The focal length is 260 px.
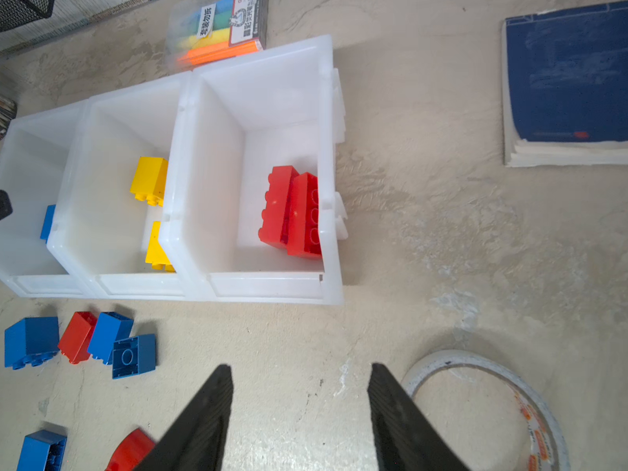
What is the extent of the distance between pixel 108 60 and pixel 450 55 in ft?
1.56

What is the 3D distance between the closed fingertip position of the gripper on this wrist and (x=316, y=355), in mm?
137

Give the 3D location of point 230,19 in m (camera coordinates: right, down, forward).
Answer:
(-0.103, -0.248, 0.316)

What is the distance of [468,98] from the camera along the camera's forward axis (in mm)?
240

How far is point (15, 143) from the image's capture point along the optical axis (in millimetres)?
275

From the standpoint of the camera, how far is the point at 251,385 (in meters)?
0.23

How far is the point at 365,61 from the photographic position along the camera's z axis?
274 mm

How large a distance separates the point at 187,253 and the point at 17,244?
0.24m

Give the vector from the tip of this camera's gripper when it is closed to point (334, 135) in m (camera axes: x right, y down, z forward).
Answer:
(0.020, -0.113, 0.086)

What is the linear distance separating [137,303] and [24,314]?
0.594 feet

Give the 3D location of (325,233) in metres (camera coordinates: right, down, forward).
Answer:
(0.006, -0.001, 0.164)

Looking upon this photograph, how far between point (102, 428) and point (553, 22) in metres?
0.54

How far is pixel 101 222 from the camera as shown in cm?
24.7

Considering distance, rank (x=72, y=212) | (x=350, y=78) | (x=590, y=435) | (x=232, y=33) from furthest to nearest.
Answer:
(x=232, y=33), (x=350, y=78), (x=72, y=212), (x=590, y=435)

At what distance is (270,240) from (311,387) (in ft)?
0.39

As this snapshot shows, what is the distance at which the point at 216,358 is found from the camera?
0.24 m

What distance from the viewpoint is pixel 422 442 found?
0.06m

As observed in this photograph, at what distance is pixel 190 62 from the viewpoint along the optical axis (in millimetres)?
329

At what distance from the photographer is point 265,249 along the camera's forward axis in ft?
0.83

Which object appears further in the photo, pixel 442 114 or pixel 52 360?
pixel 52 360

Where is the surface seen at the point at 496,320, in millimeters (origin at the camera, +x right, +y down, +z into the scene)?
(132, 57, 200)

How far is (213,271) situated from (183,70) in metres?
0.28

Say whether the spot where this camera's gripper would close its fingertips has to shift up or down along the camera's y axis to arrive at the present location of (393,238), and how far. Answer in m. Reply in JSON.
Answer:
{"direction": "up", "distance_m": 0.047}

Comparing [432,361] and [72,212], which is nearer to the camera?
[432,361]

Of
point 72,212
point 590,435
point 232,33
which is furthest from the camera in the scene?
point 232,33

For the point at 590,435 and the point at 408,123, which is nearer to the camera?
the point at 590,435

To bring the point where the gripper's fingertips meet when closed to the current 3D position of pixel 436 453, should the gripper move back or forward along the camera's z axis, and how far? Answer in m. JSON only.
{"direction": "back", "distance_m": 0.034}
